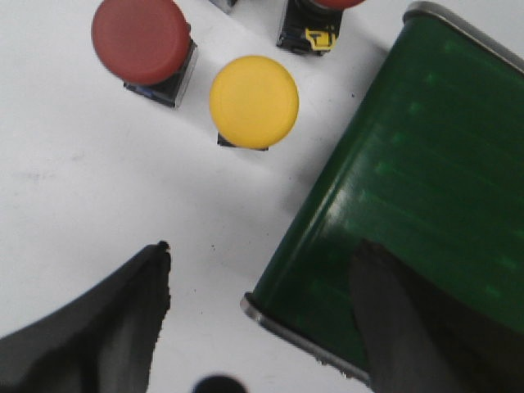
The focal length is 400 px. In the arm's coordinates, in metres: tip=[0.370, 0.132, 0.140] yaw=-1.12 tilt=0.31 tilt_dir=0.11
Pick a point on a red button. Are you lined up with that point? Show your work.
Red button: pixel (141, 36)
Where the gripper would land: (233, 218)
Gap right in the image ≈ -0.044 m
Gap up in the image ≈ 0.085 m
Image right, in the arm's axes = (cos(yaw), sin(yaw)) = (cos(-1.12), sin(-1.12)) = (0.436, -0.900)
Image up, in the arm's axes = (-sin(yaw), cos(yaw)) = (0.900, 0.436)
Move = gap right × image right + gap up × image up = -0.044 × (0.436, -0.900) + 0.085 × (0.900, 0.436) = (0.057, 0.077) m
Goal = tip + move = (0.370, 0.132) + (0.057, 0.077) = (0.427, 0.209) m
Distance to move = √(0.057² + 0.077²) = 0.096 m
Lined up (within 0.02 m)? 0.096 ≥ 0.02, so no
